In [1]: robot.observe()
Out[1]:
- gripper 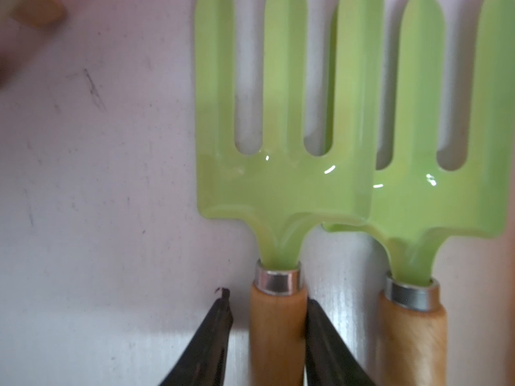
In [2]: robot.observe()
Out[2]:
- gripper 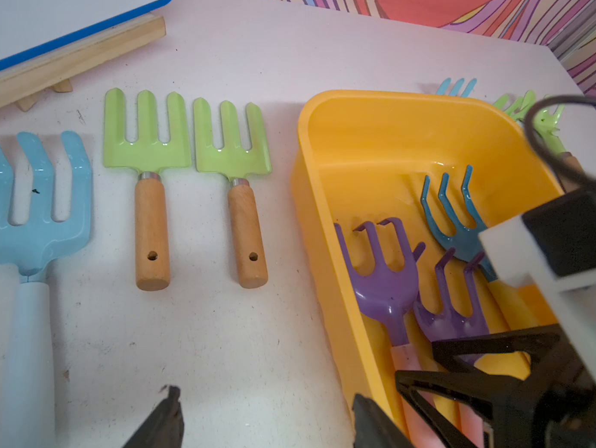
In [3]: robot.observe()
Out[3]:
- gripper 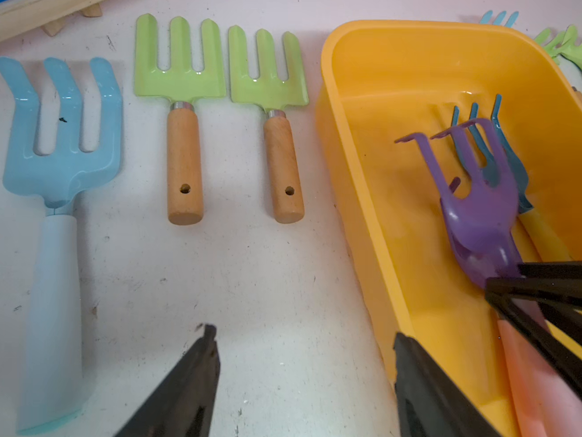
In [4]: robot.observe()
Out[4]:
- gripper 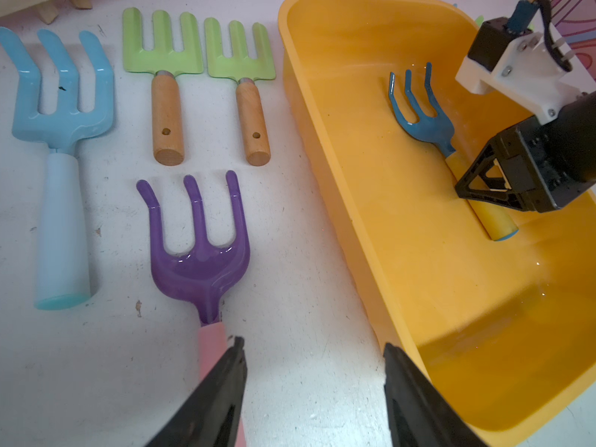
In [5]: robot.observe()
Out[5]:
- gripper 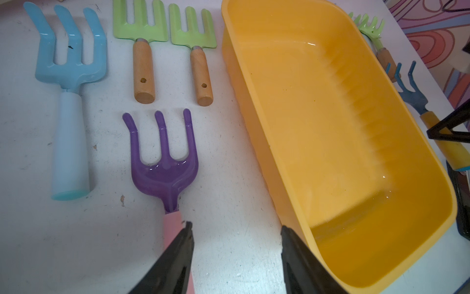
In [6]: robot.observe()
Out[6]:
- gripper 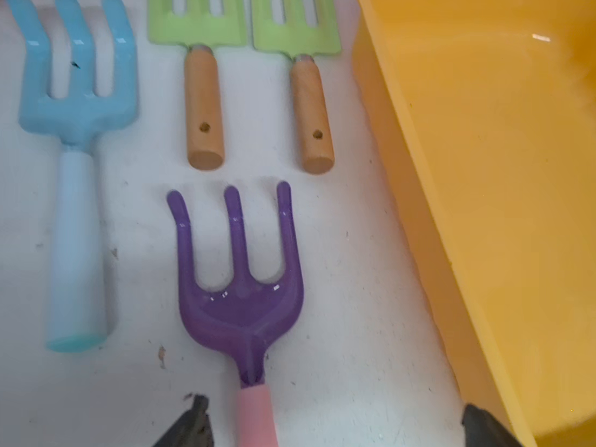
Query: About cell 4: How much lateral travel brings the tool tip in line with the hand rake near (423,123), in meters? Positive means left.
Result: -0.136
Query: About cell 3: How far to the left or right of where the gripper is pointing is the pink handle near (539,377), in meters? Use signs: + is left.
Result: -0.156
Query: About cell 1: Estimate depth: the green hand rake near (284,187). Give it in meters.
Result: 0.081
